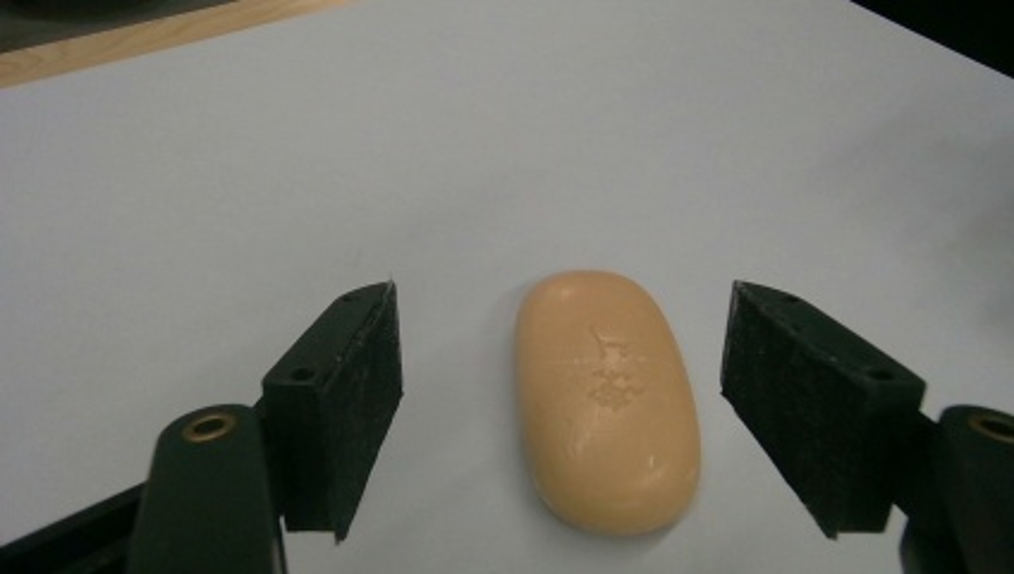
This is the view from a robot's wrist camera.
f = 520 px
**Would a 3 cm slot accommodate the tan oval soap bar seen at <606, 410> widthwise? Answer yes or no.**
no

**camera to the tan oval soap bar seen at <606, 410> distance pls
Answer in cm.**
approx. 15.9 cm

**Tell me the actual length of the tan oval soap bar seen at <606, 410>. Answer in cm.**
approx. 8.7 cm

